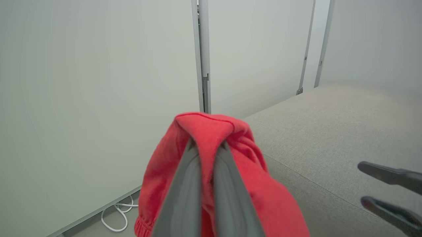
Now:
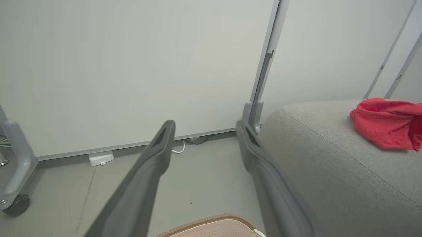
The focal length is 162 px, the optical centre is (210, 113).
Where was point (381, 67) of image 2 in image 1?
[305, 58]
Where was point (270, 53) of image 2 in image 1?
[206, 76]
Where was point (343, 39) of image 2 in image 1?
[266, 45]
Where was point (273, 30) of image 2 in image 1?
[201, 55]
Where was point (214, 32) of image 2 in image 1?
[139, 73]
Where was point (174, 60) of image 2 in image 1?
[102, 113]
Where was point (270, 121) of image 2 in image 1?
hidden
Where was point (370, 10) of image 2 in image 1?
[282, 15]
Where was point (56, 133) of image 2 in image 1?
out of view
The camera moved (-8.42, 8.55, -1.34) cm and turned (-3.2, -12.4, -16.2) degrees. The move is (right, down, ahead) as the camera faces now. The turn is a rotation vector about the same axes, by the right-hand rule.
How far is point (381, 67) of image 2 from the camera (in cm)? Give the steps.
In image 1: (305, 58)
Lens distortion: too large to triangulate
Depth by eye ≈ 113.9 cm
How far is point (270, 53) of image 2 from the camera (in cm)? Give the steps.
In image 1: (206, 76)
Lens distortion: small
With the camera's turn undone = (206, 76) rotated by (3.2, 12.4, 16.2) degrees = (254, 71)
Parallax in y = 71 - 53 = 18 px
Pixels from centre = 71 - 113 = -42 px
Depth = (focal length × move down - pixels from centre × move ahead) / parallax = (162 × 8.55 - (-42) × (-1.34)) / 18 = (1385.1 - 56.28) / 18 = 1328.82 / 18 = 73.8 cm
